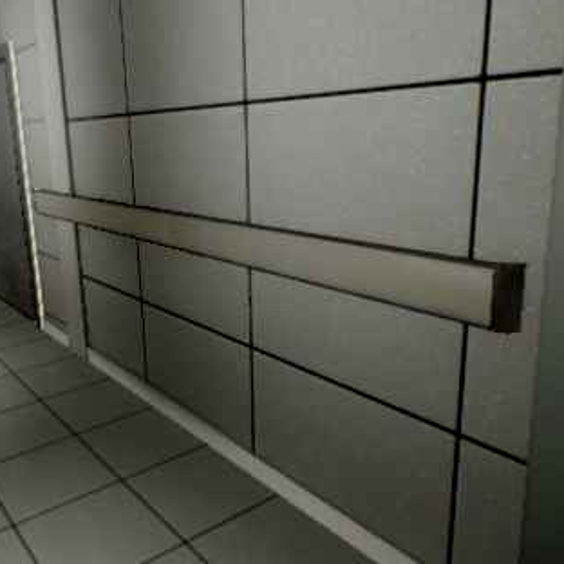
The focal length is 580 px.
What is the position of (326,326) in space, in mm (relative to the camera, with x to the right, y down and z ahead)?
(135, 155, 2153)

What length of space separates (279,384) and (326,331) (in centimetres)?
38

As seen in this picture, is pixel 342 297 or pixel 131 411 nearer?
pixel 342 297

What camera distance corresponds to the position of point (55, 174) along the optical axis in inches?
142

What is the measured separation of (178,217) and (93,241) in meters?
1.09

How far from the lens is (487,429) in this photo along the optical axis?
5.88 ft

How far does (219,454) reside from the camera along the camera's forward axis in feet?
9.12

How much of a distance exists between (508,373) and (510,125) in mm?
647

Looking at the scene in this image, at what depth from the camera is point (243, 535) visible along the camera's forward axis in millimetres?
2255

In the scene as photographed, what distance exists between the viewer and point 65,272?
3.77m

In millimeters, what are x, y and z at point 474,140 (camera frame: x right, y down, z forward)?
(480, -374, 1634)

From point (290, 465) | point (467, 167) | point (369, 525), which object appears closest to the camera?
point (467, 167)

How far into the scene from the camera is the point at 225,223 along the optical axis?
2358 mm

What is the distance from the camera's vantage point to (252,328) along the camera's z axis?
8.07 feet

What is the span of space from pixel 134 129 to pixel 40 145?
52.0 inches

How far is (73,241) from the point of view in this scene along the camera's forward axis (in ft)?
11.8

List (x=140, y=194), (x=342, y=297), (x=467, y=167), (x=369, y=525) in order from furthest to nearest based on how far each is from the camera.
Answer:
(x=140, y=194) → (x=369, y=525) → (x=342, y=297) → (x=467, y=167)

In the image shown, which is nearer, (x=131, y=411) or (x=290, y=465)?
(x=290, y=465)

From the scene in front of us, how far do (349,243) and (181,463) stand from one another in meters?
1.41

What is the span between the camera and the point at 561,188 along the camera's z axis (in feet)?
4.87

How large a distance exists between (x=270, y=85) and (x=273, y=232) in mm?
530

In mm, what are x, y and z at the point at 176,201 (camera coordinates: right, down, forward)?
(-515, -383, 2685)
